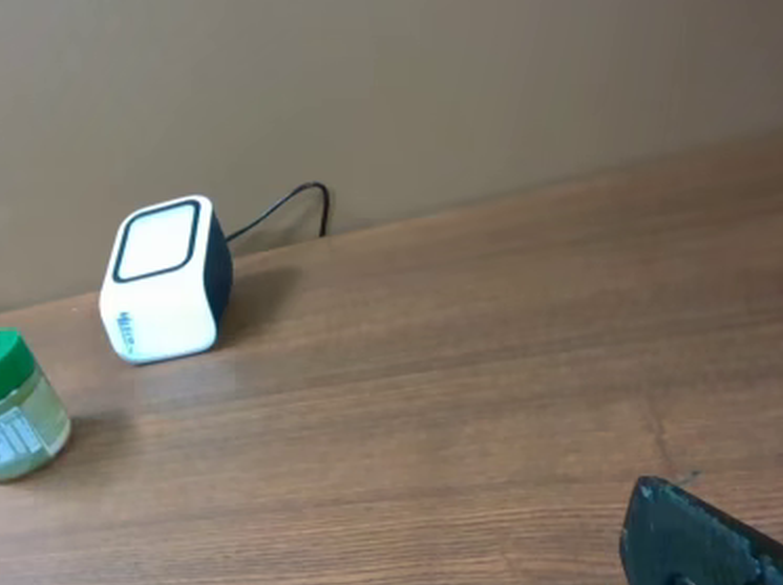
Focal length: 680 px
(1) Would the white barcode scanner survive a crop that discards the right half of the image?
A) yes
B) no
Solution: A
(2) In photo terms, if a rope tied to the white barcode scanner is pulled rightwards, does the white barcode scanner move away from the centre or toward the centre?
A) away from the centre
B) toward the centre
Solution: B
